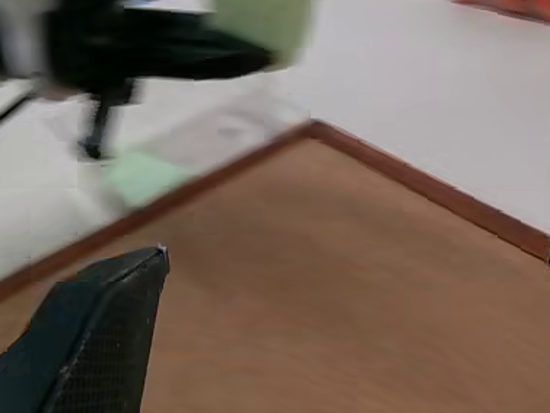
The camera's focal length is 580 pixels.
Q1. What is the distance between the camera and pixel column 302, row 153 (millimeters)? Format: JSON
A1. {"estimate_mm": 405}

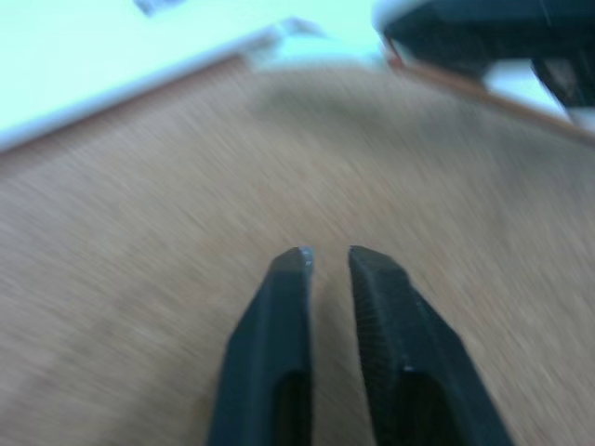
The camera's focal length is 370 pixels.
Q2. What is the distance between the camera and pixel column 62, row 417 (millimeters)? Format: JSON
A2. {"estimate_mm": 96}

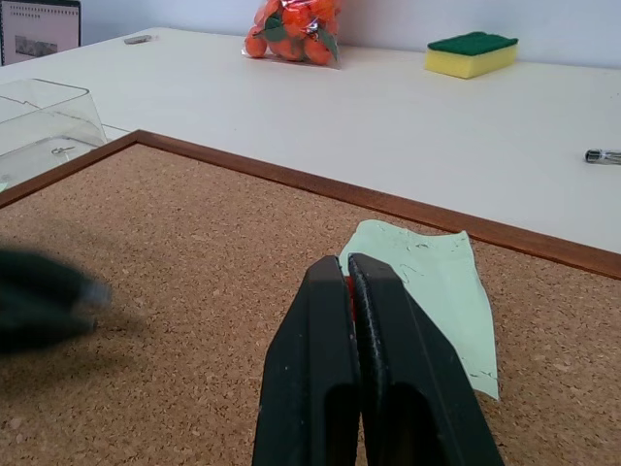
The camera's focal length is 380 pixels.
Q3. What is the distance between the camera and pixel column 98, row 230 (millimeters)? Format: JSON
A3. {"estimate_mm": 220}

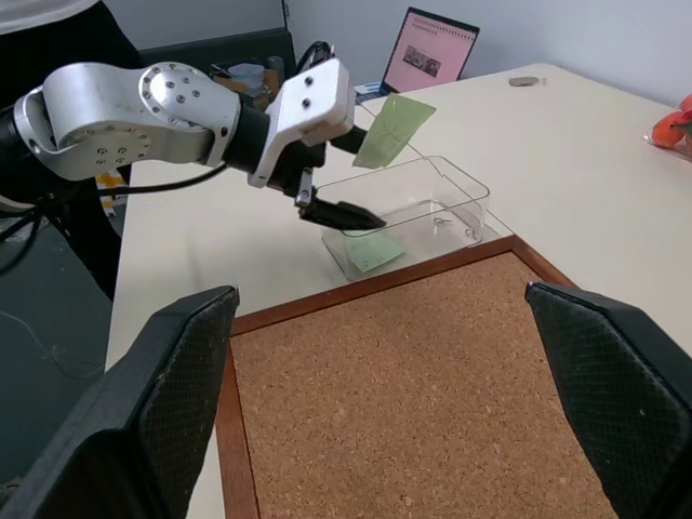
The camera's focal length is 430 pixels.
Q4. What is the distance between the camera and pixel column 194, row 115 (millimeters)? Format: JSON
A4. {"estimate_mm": 284}

